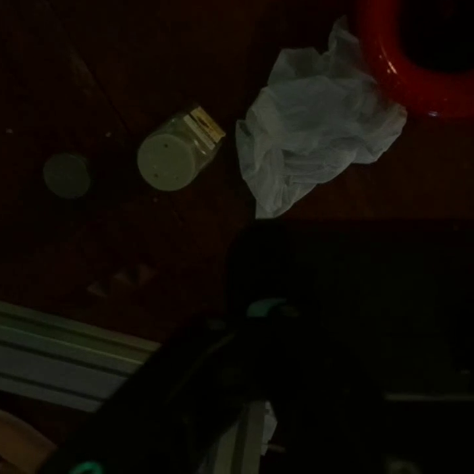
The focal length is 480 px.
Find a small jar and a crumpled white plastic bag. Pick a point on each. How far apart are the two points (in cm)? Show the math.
Small jar: at (167, 161), depth ≈ 32.8 cm
Crumpled white plastic bag: at (315, 125), depth ≈ 40.7 cm
Offset across the image ≈ 11.5 cm
Depth offset = 40.7 − 32.8 = 7.9 cm
Straight-line distance = √(offset across the image² + depth offset²) = √(11.5² + 7.9²) = 14.0 cm
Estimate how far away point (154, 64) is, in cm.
40.3
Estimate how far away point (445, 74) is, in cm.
37.5
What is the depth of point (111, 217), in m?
0.460
